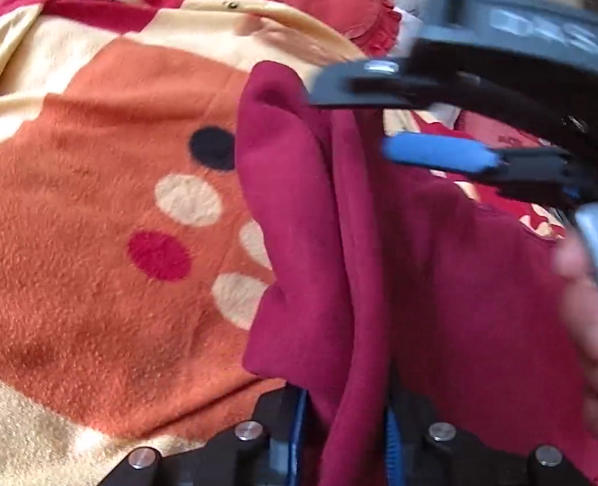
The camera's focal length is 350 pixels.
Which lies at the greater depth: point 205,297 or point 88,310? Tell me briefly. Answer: When point 205,297 and point 88,310 are compared by camera distance, the farther is point 205,297.
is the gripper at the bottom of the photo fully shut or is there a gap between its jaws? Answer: it's partly open, with fabric in the gap between the jaws.
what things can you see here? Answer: dark red fabric, patterned blanket, gripper jaws, black and blue device, part of a hand
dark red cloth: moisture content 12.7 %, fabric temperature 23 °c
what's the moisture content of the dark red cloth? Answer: 12.7 %
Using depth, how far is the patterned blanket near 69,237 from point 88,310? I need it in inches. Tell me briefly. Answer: Going straight from the patterned blanket near 69,237 to point 88,310 covers 1.4 in.
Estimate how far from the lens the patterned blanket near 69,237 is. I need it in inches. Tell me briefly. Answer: Seen from the camera, the patterned blanket near 69,237 lies at a depth of 5.2 in.
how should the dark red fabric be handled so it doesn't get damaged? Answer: grip a fold gently, don't yank
